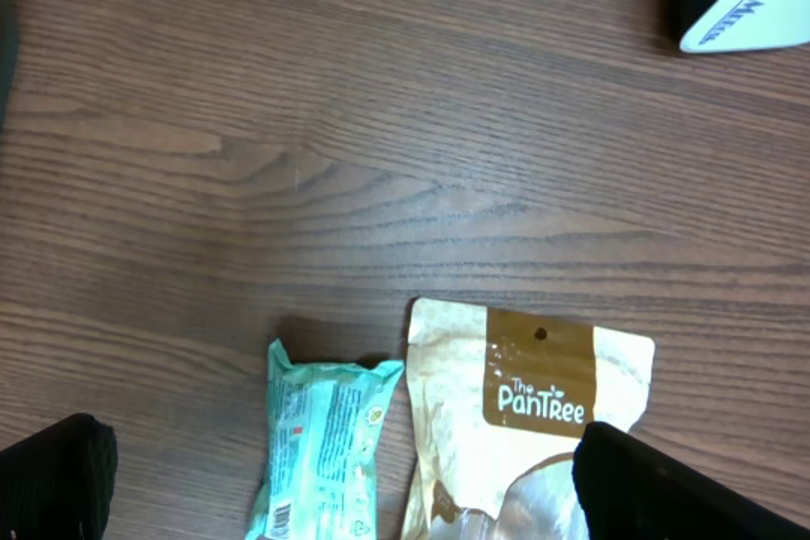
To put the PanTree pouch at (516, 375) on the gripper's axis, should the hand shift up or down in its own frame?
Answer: Down
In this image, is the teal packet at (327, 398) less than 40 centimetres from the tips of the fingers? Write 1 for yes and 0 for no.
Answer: 1
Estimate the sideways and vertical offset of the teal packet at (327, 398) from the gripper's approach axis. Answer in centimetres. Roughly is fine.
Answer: 1 centimetre left, 11 centimetres down
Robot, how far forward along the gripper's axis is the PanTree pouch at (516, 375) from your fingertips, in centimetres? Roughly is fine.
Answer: ~15 centimetres
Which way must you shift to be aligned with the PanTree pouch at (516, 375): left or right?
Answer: Right
